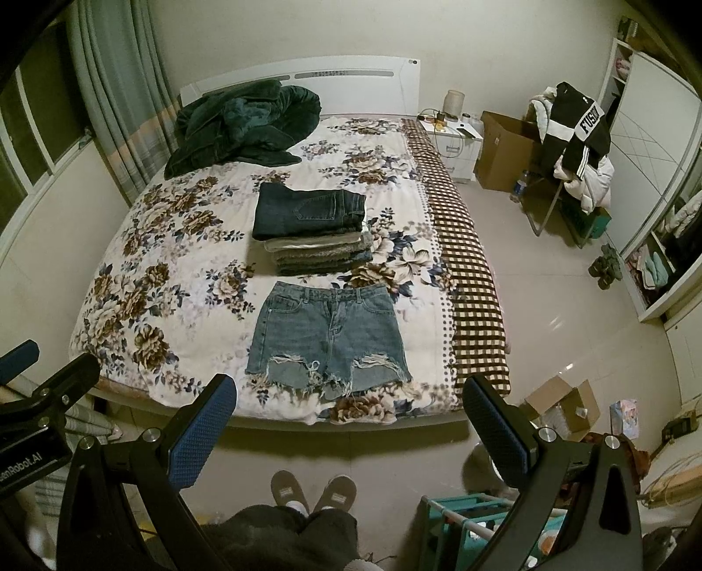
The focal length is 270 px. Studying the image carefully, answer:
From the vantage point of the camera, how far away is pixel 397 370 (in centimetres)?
71.1

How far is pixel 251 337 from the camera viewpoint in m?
0.762

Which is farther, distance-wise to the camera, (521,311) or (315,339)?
(521,311)

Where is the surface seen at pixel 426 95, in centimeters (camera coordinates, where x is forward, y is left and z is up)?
(159.4, -60.0, 155.5)

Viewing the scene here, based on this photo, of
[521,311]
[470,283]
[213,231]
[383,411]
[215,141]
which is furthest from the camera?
[521,311]

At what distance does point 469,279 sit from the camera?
0.842 meters

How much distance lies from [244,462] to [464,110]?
2733 mm

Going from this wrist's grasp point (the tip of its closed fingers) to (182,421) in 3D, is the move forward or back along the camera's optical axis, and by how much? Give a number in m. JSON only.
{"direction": "back", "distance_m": 0.047}

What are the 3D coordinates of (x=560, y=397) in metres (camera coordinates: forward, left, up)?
(0.919, -1.006, -0.472)

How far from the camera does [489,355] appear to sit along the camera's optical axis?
2.351 feet

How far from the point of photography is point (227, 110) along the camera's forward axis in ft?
3.755

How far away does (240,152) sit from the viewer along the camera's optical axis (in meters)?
1.230

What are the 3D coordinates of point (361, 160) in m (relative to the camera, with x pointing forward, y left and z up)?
(1.245, -0.065, 0.691)

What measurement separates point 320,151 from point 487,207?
132.7 cm

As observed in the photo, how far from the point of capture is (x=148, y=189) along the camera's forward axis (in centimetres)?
121.0

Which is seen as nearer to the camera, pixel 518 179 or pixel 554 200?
pixel 554 200

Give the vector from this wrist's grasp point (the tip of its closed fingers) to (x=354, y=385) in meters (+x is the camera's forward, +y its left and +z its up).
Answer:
(0.564, -0.015, -0.198)

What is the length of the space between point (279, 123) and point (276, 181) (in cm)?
55.2

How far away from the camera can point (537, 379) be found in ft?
3.704

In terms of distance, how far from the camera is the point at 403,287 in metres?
0.826

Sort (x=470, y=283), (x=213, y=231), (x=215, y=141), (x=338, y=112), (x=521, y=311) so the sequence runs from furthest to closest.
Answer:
1. (x=338, y=112)
2. (x=521, y=311)
3. (x=215, y=141)
4. (x=213, y=231)
5. (x=470, y=283)

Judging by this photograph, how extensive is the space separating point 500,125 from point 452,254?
4.886ft

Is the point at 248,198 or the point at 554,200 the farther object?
the point at 554,200

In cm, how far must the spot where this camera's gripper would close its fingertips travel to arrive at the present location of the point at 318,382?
60.4

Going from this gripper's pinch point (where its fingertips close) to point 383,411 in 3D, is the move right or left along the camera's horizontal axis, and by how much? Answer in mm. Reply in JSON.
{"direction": "right", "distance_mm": 93}

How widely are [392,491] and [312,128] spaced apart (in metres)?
2.012

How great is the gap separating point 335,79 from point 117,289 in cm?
187.1
